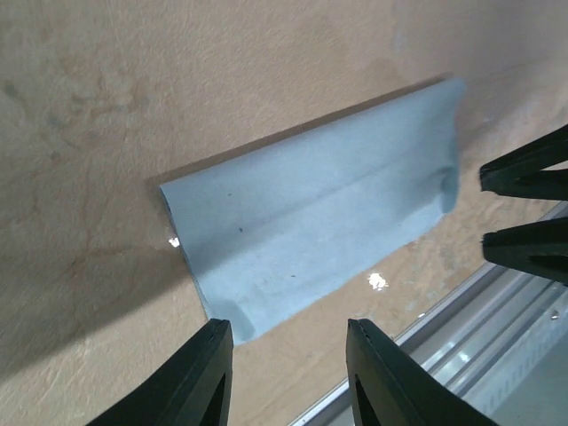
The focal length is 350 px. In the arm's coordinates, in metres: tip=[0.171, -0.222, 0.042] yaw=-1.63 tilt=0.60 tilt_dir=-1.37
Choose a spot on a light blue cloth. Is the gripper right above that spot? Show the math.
Light blue cloth: pixel (280, 222)
Where the gripper would land: (236, 285)
Error right in the image ≈ 0.019 m
Error up in the image ≈ 0.020 m
Image right, in the arm's axes = (cos(yaw), sin(yaw)) = (cos(-1.63), sin(-1.63)) = (-0.059, -0.998)
Image up, in the arm's axes = (-sin(yaw), cos(yaw)) = (0.998, -0.059)
Move = error right × image right + error up × image up = 0.019 × (-0.059, -0.998) + 0.020 × (0.998, -0.059) = (0.019, -0.020) m
Goal = tip + move = (0.171, -0.222) + (0.019, -0.020) = (0.190, -0.242) m
Distance to move = √(0.019² + (-0.020)²) = 0.028 m
Lined up (within 0.02 m)? 0.028 ≥ 0.02, so no
